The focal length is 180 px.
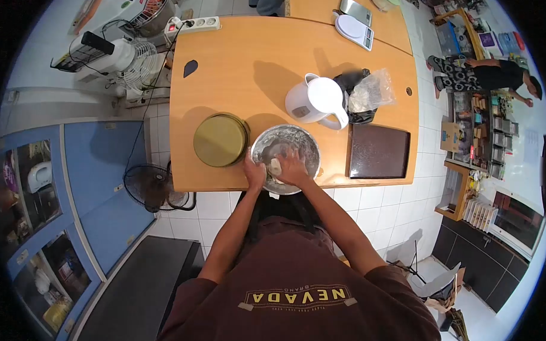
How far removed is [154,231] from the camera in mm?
1217

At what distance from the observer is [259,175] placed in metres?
0.57

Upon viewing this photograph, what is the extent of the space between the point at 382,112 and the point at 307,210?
0.58 metres

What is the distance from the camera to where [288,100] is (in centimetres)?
62.6

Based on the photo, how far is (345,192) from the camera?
60.25 inches

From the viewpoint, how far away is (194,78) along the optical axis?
0.59 metres

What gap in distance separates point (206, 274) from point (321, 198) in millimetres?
354

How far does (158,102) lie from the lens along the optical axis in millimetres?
1189

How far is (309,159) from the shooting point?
662 millimetres

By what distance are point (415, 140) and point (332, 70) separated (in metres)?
0.57

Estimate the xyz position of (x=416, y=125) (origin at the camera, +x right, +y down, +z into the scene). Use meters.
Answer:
(0.757, -0.244, 0.731)

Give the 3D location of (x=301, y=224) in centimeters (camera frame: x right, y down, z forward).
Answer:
(8.1, 15.1, 49.4)

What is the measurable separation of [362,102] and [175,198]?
1.22 metres

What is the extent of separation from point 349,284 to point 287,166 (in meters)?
0.41

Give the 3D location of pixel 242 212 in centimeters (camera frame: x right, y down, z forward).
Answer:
(-8.2, 11.3, 48.7)

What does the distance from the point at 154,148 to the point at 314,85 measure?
53.82 inches

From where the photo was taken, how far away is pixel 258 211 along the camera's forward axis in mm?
549

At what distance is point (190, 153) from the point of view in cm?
64.6
